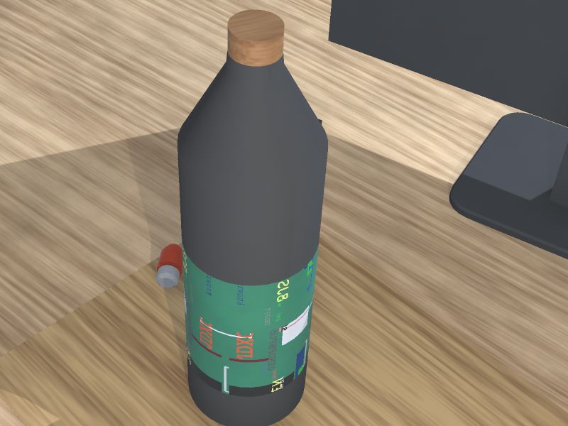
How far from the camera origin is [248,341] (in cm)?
60.7

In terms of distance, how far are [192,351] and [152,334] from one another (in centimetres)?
9.6

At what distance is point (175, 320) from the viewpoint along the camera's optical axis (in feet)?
2.449

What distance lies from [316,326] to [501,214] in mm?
211

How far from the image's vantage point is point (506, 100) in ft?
2.776

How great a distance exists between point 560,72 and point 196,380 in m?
0.405

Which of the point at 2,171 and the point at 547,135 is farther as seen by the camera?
the point at 547,135

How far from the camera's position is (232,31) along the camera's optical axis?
19.21 inches

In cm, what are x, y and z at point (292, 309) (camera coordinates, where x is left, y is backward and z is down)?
(-0.5, -60.0, 6.2)

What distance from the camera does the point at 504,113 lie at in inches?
37.85

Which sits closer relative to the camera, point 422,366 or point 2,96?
point 422,366

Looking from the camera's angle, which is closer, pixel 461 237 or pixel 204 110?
pixel 204 110

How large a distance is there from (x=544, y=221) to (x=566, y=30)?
169mm

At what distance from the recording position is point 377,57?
89.3 centimetres

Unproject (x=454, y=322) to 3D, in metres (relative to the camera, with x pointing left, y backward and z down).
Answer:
(-0.138, -0.758, 0.089)

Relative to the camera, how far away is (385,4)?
85.3cm

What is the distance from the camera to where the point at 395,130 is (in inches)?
36.78
